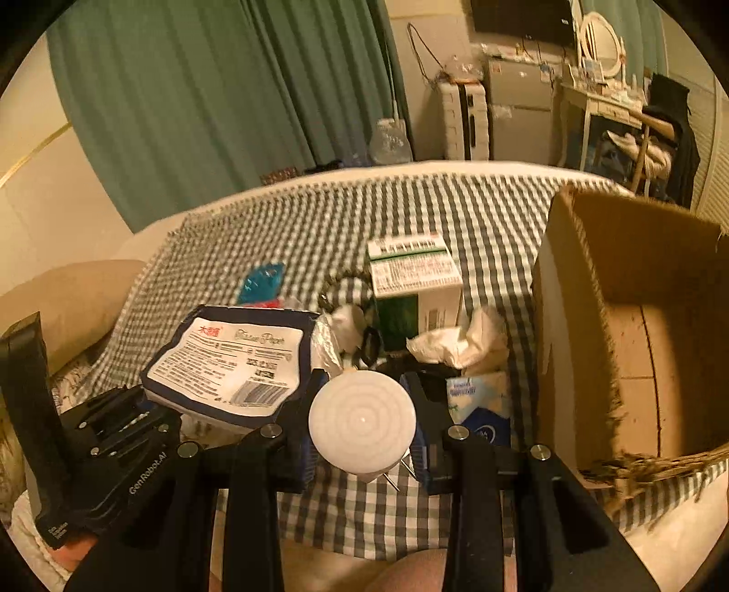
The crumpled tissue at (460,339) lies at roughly 23 cm from the camera.
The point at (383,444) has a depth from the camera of 8 cm.
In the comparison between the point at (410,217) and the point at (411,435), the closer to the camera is the point at (411,435).
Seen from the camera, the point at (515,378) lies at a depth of 25 cm.
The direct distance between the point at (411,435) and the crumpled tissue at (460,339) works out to 17 cm.
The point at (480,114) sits 124 cm from the camera.
